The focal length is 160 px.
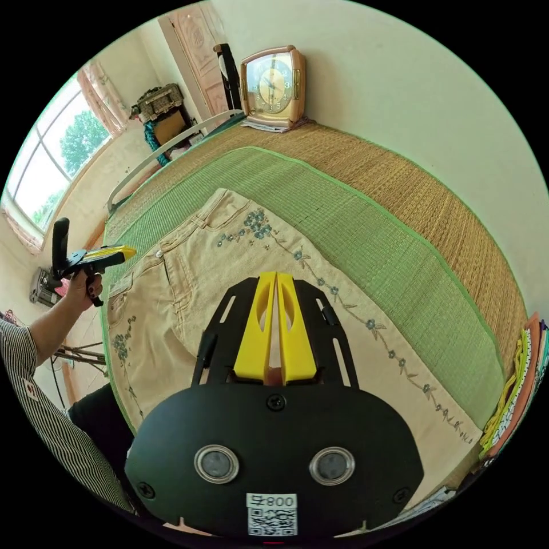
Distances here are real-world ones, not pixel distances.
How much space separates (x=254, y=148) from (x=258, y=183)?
6.98 inches

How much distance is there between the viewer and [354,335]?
156mm

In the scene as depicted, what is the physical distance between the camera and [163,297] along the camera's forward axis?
209 millimetres

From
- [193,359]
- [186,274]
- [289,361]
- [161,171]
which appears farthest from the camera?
[161,171]

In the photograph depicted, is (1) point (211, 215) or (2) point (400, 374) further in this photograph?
(1) point (211, 215)

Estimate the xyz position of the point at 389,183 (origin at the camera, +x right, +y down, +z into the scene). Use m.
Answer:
(0.209, -0.178, 0.221)

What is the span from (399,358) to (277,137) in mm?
542

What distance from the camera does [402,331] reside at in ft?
0.477

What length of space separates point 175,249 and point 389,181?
409mm

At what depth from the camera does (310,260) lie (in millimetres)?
197

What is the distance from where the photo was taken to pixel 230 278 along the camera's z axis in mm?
210

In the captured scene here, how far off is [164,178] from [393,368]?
708mm

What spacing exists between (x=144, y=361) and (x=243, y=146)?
53.7 cm

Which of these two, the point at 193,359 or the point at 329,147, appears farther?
the point at 329,147

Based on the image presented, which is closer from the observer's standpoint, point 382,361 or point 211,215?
point 382,361

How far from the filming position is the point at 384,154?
25.2 centimetres

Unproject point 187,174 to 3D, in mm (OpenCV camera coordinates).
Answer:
(-246, -295, 356)

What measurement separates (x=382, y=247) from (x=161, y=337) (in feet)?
1.070

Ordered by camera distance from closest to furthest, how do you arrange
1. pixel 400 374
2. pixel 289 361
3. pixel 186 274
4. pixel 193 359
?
pixel 289 361, pixel 400 374, pixel 193 359, pixel 186 274

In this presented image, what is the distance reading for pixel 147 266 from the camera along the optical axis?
0.794 feet

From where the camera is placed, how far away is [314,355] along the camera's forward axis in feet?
0.214

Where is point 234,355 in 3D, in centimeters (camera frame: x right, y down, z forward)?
(-1.8, 3.2, 6.4)

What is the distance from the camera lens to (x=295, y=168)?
270 mm
